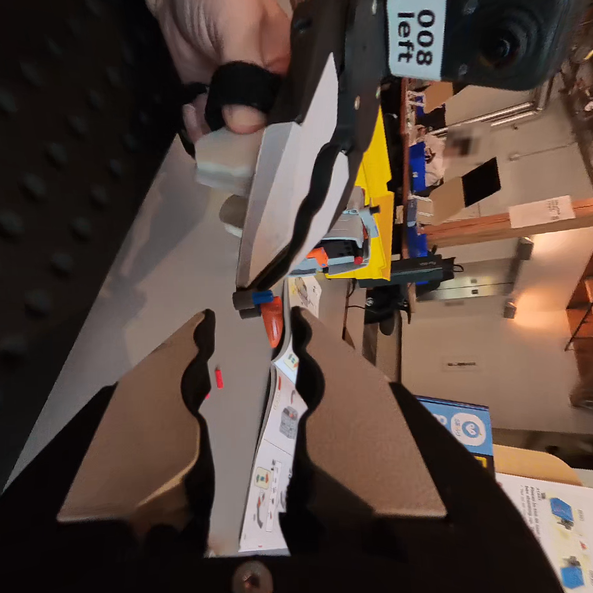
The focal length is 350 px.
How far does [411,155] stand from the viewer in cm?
296.0

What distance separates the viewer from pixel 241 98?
0.157 meters

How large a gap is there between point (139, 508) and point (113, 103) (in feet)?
0.668

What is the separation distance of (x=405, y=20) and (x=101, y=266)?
194 millimetres

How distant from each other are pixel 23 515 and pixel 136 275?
0.177 m

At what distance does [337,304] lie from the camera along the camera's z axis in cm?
66.8

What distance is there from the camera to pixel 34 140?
14.5 cm

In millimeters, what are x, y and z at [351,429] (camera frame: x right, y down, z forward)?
(12, 32, 78)

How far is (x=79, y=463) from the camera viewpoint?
0.208ft

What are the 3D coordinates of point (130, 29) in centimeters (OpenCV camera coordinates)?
(-9.6, -14.7, 21.0)

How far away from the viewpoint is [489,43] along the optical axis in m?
0.185

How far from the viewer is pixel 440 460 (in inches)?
2.86

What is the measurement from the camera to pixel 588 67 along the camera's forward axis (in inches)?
227.02

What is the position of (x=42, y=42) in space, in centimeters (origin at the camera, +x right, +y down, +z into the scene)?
(-11.2, -10.8, 15.7)

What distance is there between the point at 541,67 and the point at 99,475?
0.227 m

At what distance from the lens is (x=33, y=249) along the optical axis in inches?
5.34
